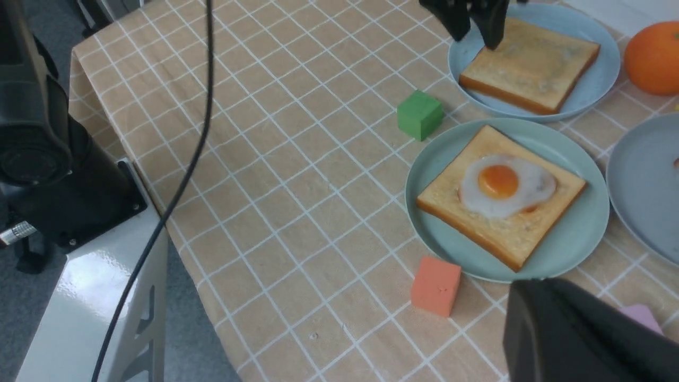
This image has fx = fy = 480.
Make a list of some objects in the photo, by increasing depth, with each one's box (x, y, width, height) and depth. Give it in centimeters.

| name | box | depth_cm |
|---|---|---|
| pink block | [621, 305, 42, 30] | 37.4 |
| orange block | [411, 256, 51, 61] | 41.0 |
| bread slice | [416, 125, 171, 147] | 44.2 |
| green plate | [405, 118, 205, 165] | 44.9 |
| fried egg | [459, 154, 97, 65] | 46.3 |
| gray plate | [606, 113, 73, 152] | 47.5 |
| orange fruit | [623, 21, 56, 75] | 50.4 |
| green block | [397, 90, 46, 51] | 51.8 |

